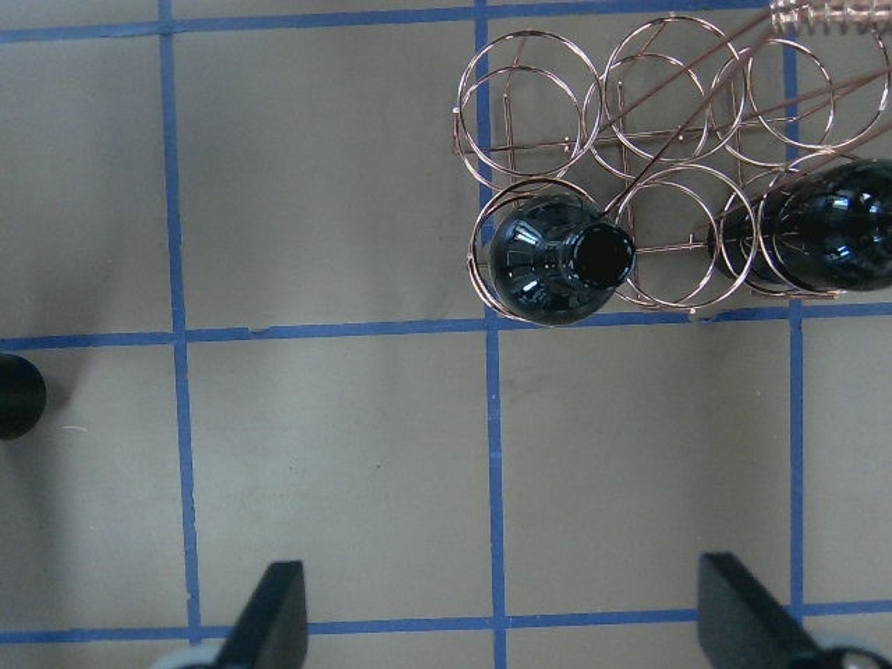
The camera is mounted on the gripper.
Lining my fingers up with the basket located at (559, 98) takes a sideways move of 3 inches to the right.
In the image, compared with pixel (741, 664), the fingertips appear higher.
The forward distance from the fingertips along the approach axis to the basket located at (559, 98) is 14 inches.
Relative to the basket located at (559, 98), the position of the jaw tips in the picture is lower.
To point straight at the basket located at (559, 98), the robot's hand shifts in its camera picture up.
